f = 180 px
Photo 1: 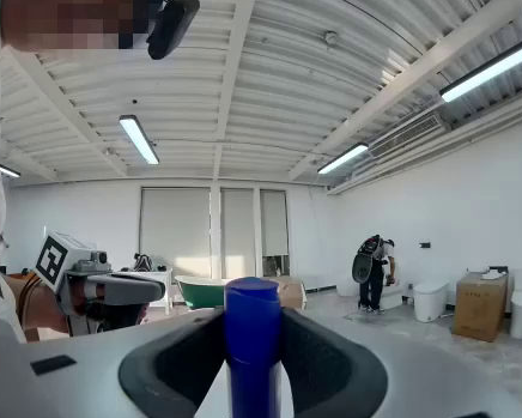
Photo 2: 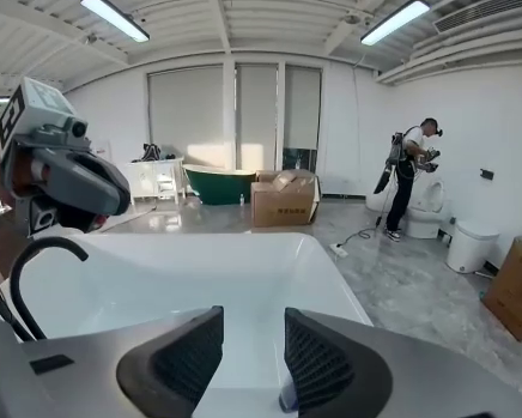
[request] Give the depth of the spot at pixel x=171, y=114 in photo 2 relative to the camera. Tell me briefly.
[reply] Estimated at 315 cm.
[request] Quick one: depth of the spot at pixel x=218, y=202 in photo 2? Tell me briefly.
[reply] Estimated at 310 cm.
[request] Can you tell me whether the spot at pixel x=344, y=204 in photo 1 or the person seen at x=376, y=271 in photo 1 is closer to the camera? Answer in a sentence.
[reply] The person seen at x=376, y=271 in photo 1 is in front.
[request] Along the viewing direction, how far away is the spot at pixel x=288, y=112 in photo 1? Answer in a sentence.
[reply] The camera is 225 cm from the spot at pixel x=288, y=112 in photo 1.
